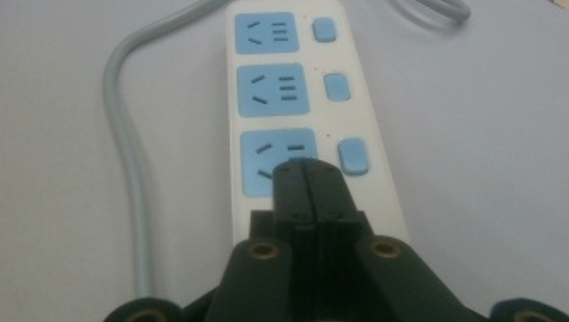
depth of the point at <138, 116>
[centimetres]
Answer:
20.8 cm
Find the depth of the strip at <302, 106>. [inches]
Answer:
7.1 in
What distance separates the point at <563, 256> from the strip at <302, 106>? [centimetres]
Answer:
14.3 cm
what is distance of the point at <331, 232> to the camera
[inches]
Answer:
3.2 in
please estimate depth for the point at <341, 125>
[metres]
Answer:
0.175 m
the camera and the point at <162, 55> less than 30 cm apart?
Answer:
yes
